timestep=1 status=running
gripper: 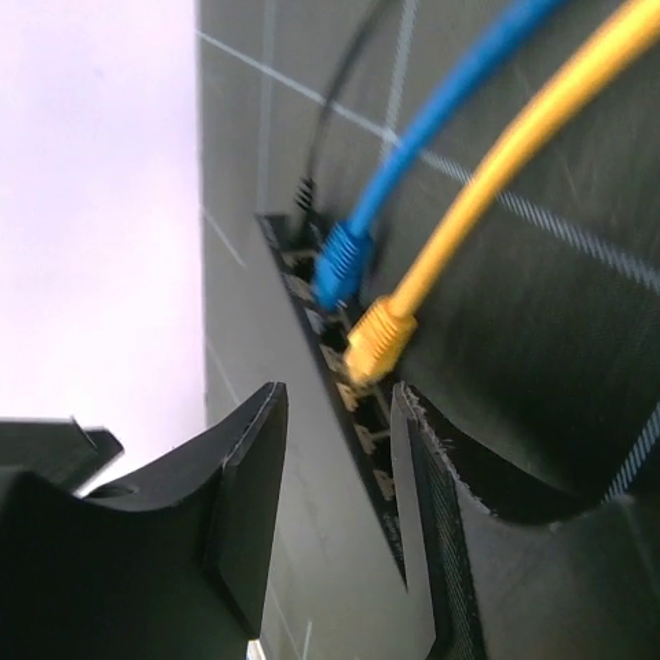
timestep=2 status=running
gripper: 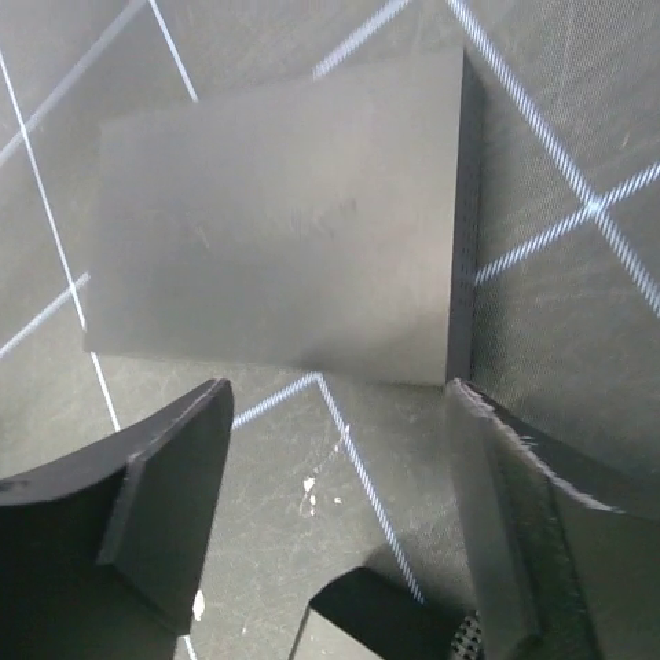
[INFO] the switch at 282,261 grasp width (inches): 3.8
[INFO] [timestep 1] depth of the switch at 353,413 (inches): 6.5
